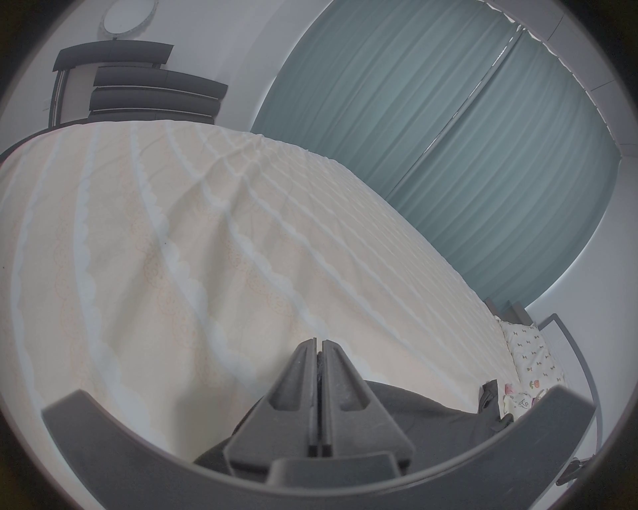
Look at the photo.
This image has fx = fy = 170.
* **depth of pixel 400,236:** 0.585 m.
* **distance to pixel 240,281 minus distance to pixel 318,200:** -0.240 m.
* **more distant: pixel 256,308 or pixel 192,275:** Pixel 256,308.
